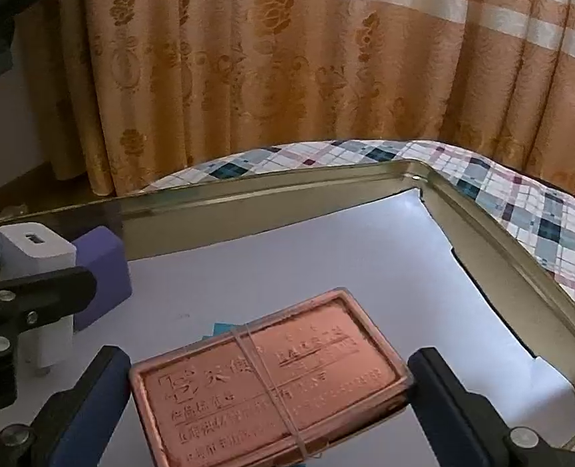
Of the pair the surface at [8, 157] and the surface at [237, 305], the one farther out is the surface at [8, 157].
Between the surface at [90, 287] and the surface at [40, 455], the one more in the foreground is the surface at [40, 455].
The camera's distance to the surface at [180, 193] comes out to 21 centimeters.
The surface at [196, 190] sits 22 centimeters from the camera.
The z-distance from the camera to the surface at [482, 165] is 35 centimeters.
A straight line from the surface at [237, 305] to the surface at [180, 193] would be 7 centimeters long.
